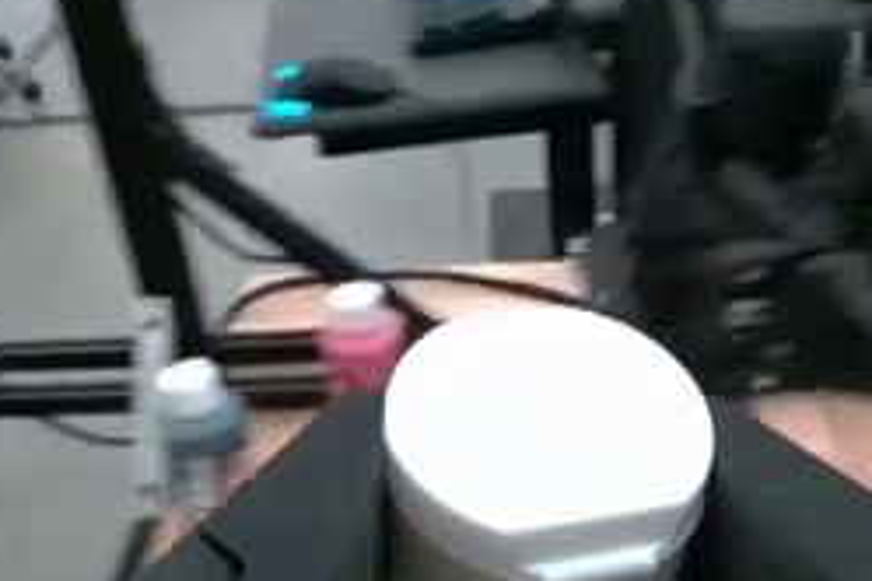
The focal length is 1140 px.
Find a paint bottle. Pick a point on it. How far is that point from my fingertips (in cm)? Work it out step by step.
Where the fingertips would meet: pixel (537, 441), depth ≈ 10.9 cm
Paint bottle: pixel (194, 400), depth ≈ 63.9 cm
Forward = object depth − fingertip depth = 63.9 − 10.9 = 53.0 cm
Right of the fingertips ≈ -14.1 cm
Down from the fingertips ≈ 6.7 cm
Straight-line distance = √(forward² + right² + down²) = √(53.0² + (-14.1)² + 6.7²) = 55.3 cm
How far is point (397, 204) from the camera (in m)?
2.655
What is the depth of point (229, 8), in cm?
383.6
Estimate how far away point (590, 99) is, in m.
1.117
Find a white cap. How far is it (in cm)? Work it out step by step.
Position in the image: (544, 404)
Opposite edges: (386, 446), (712, 446)
Size in the image = 712 − 386 = 326 px
Actual size ≈ 2.6 cm
Distance from the camera = focal length × actual size / size in the image = 1140 × 2.6 / 326 = 9.1 cm
